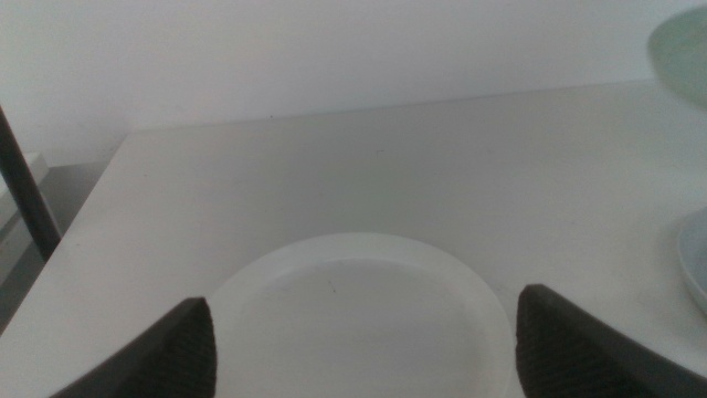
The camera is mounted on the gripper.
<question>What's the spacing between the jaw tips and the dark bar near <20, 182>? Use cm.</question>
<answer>About 38.8 centimeters</answer>
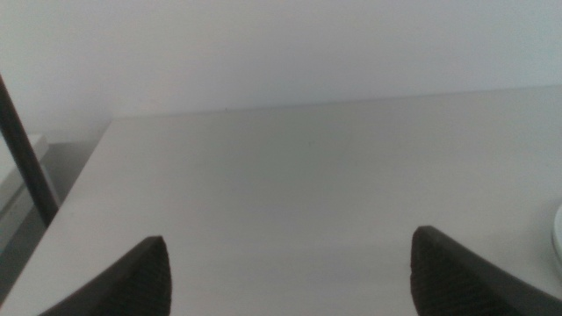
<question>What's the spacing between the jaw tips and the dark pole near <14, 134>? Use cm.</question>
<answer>About 37.2 centimeters</answer>
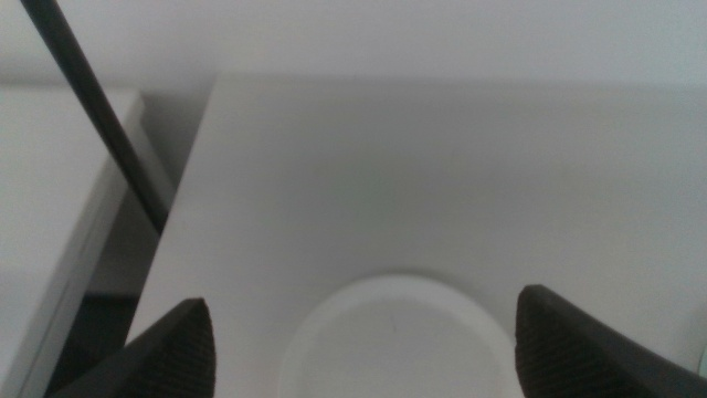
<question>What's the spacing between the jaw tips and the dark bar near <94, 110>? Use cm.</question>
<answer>About 34.7 centimeters</answer>
